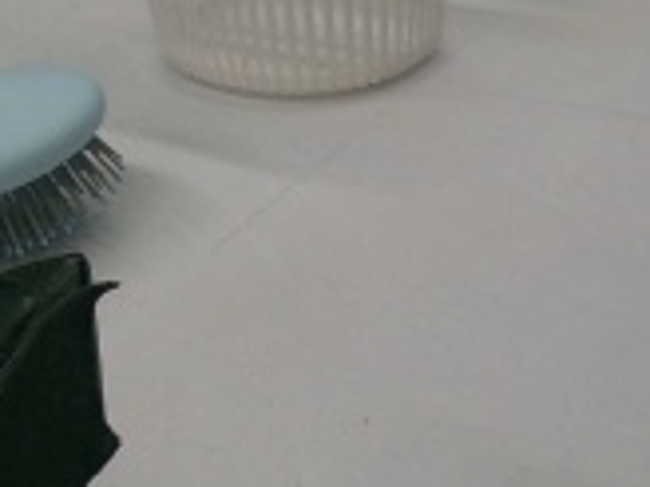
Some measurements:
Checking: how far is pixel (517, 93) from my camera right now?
331 millimeters.
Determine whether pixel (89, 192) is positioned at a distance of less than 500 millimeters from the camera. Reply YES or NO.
YES.
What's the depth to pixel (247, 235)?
262 millimeters.
